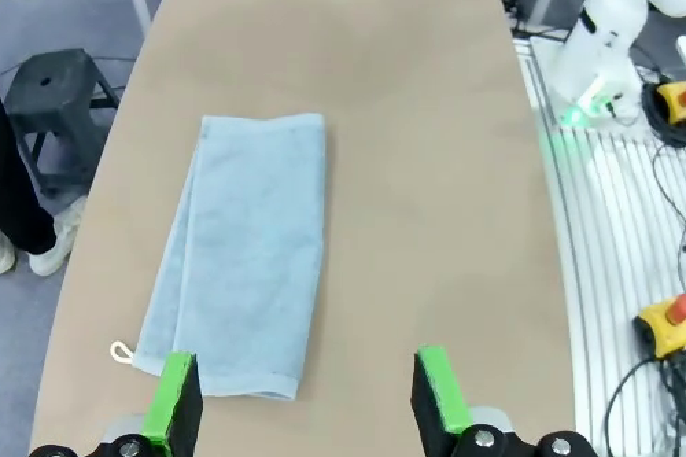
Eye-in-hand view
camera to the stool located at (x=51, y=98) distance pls 51.4 inches.
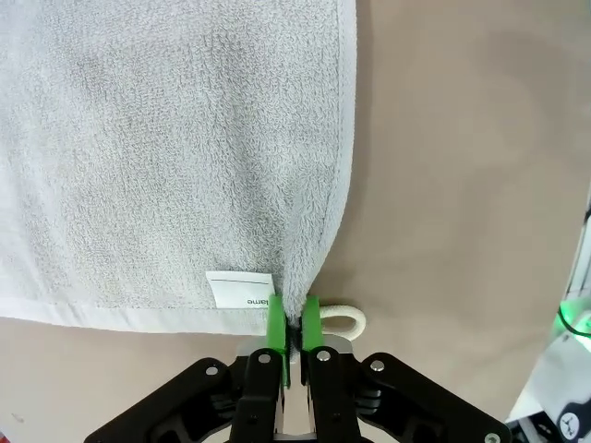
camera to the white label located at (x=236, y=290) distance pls 6.3 inches.
